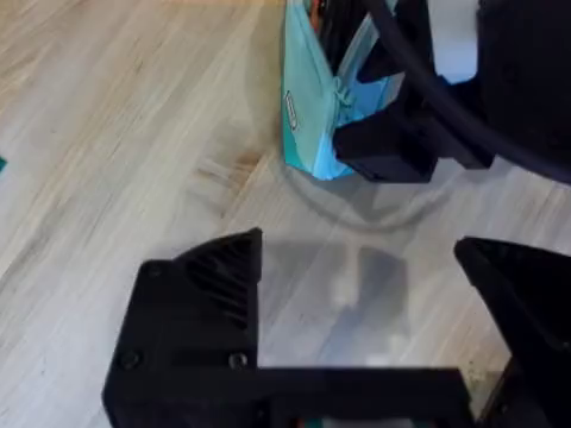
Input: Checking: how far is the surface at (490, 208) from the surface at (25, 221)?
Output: Close to 430mm.
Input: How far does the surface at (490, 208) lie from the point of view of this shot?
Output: Its depth is about 418mm.
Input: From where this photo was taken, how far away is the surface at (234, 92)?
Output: Roughly 416mm.
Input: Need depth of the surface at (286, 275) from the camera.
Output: I'd say 394mm.
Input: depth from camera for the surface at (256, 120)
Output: Depth: 413mm.
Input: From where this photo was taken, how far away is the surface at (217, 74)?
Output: Maybe 417mm.
